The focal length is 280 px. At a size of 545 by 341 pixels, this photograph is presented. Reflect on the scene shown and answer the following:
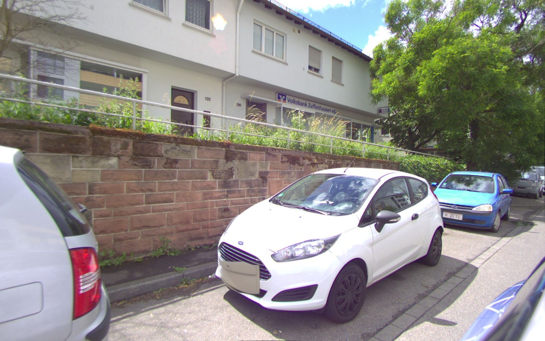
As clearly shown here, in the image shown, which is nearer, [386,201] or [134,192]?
[134,192]

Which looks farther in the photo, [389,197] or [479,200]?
[479,200]

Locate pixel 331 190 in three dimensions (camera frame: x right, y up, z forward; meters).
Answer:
(1.10, -0.40, 4.99)

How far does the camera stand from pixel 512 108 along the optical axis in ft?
36.0

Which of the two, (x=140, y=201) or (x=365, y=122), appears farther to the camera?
(x=365, y=122)

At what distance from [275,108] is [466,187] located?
8.47 metres

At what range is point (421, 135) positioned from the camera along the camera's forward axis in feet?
78.0

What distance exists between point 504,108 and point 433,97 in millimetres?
2576

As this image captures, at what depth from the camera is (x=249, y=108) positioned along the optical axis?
12.8m

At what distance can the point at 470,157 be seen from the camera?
13475 millimetres

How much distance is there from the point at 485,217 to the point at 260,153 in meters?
5.74

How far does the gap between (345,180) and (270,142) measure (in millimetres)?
2020

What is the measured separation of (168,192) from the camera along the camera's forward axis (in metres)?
4.07

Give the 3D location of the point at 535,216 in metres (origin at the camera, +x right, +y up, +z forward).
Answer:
(8.93, -1.58, 9.43)

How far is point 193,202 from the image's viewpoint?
432 cm

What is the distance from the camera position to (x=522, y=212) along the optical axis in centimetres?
997

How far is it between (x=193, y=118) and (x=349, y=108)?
1065 centimetres

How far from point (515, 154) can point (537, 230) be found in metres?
8.66

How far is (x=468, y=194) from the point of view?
285 inches

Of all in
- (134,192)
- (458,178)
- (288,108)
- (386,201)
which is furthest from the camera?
(288,108)

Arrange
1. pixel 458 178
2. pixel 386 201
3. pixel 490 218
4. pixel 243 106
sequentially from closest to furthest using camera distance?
pixel 386 201 → pixel 490 218 → pixel 458 178 → pixel 243 106

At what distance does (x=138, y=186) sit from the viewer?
380cm

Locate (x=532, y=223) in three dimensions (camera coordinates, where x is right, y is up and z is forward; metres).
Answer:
(7.56, -1.54, 8.08)
